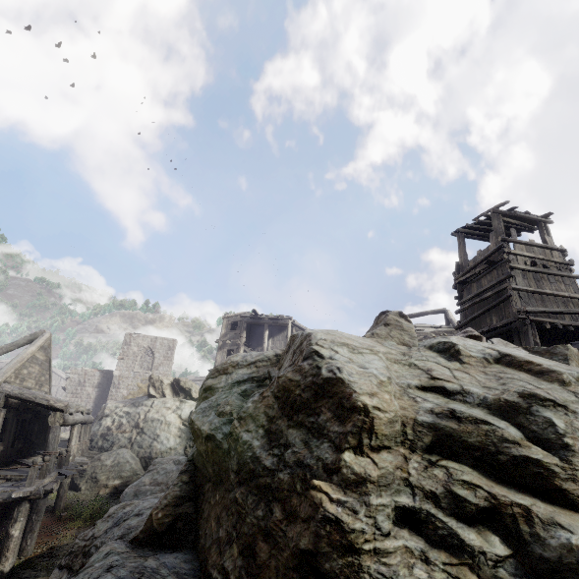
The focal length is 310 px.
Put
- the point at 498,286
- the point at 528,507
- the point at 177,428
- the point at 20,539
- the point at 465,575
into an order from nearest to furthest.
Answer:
the point at 465,575, the point at 528,507, the point at 20,539, the point at 498,286, the point at 177,428

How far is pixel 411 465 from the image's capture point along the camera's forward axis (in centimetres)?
310

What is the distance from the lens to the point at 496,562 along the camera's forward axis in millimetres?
2575

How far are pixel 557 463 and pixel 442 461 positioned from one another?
41.8 inches

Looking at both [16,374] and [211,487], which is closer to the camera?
[211,487]

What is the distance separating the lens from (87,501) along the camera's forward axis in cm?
1681

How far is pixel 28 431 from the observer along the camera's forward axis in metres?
15.7

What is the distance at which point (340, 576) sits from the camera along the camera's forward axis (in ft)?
8.21

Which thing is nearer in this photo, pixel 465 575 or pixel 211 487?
pixel 465 575

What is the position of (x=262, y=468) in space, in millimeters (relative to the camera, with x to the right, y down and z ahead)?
(-304, 2062, 3575)

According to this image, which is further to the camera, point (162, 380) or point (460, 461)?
point (162, 380)

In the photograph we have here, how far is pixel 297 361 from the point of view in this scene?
177 inches

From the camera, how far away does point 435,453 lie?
3258 mm

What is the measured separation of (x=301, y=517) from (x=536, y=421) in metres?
2.65

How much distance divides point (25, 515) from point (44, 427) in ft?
37.3

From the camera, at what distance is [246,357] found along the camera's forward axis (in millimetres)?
6626

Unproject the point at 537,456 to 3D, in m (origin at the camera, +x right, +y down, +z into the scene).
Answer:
(2.40, 1.63, 2.98)

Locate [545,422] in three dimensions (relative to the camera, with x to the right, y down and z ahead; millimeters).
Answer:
(2676, 1397, 3219)

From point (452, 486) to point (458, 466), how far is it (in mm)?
247

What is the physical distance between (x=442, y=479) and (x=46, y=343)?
20213 mm

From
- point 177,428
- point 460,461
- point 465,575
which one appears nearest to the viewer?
point 465,575

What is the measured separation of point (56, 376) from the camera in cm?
5599

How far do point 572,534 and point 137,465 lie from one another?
23.0m
